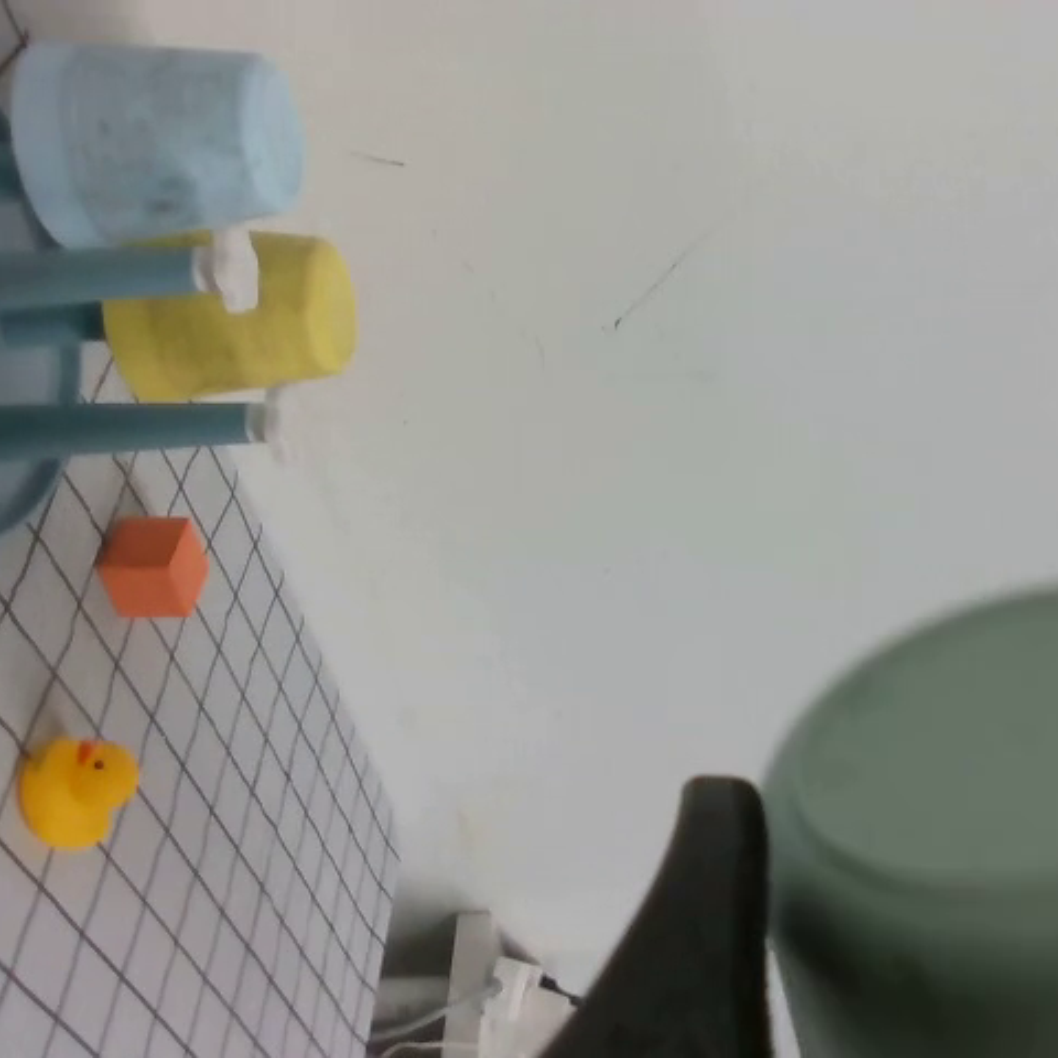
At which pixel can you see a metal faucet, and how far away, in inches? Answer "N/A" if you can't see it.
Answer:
N/A
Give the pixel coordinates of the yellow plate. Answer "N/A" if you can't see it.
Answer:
N/A
